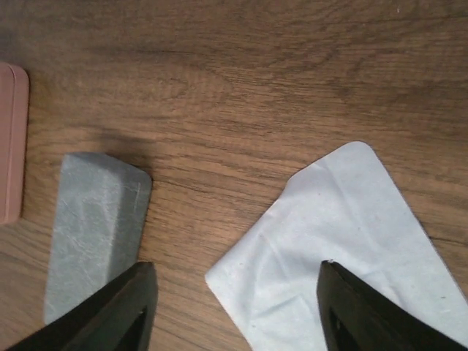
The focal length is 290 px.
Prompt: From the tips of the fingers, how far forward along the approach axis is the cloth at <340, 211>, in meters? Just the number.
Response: 0.073

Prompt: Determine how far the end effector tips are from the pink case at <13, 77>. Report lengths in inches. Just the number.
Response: 12.0

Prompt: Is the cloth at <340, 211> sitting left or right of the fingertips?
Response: right

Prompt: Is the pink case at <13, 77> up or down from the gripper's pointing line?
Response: up

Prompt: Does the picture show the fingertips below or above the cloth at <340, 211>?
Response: below

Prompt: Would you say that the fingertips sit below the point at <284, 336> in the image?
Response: no

